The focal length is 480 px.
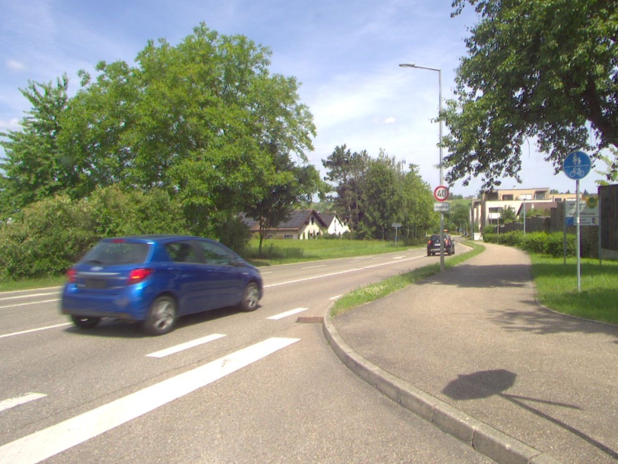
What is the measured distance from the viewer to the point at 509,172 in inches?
506

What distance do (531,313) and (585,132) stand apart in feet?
25.7

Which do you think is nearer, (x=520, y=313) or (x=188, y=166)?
(x=520, y=313)

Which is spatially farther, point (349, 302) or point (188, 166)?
point (188, 166)

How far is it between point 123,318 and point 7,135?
23.0 metres

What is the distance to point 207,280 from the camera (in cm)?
855

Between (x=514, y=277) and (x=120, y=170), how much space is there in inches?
867

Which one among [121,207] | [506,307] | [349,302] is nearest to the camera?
[506,307]

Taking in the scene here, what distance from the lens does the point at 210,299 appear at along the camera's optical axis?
28.1 feet

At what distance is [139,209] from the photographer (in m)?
20.2

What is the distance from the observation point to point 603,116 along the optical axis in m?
12.5

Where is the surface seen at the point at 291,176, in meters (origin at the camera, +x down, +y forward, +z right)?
(-2.96, 26.31, -0.93)

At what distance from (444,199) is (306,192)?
41.1 feet

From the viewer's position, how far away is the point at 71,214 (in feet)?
56.8

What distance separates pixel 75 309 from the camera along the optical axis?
22.6 ft

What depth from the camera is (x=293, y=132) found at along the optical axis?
27.6 metres

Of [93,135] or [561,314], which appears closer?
[561,314]

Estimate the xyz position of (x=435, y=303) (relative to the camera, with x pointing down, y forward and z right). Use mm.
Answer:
(1382, 9260, 2534)

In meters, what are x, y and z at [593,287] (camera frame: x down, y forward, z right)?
(1.18, 9.85, 6.25)

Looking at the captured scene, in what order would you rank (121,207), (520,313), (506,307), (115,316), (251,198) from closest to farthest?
(115,316)
(520,313)
(506,307)
(121,207)
(251,198)

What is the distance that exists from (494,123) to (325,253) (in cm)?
2619

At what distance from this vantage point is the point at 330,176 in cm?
6834

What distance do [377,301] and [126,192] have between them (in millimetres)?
17695
